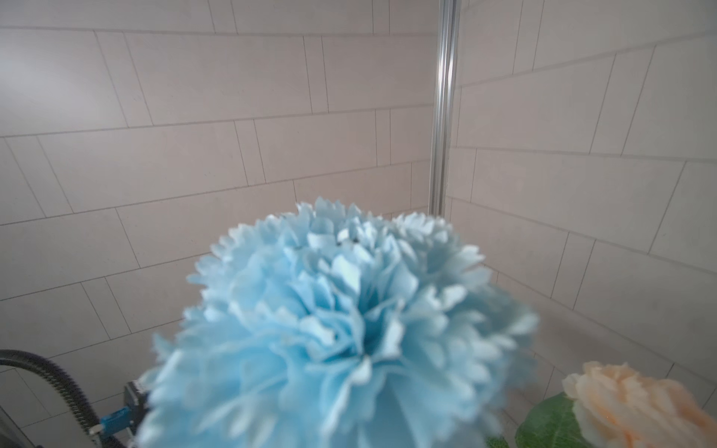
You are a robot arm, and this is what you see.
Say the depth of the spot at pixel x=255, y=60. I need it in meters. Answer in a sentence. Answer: The z-distance from the camera to the spot at pixel x=255, y=60 is 0.483 meters.
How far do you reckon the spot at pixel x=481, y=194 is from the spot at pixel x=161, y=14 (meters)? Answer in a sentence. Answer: As the crow flies, the spot at pixel x=481, y=194 to the spot at pixel x=161, y=14 is 0.687 meters.
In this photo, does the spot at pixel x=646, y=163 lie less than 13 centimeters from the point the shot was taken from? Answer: no
